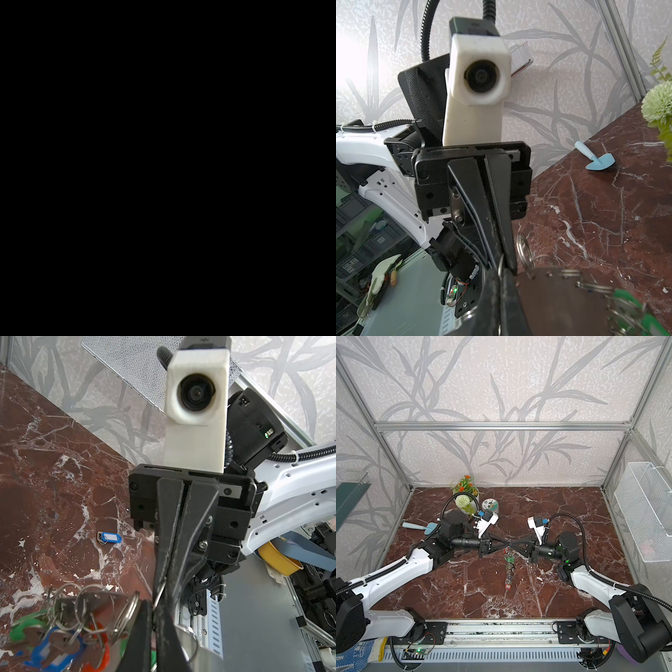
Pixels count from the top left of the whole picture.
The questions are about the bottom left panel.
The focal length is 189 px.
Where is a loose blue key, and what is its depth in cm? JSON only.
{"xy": [109, 538], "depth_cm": 40.5}
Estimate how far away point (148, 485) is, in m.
0.16
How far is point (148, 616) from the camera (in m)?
0.08
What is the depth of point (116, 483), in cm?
53.3
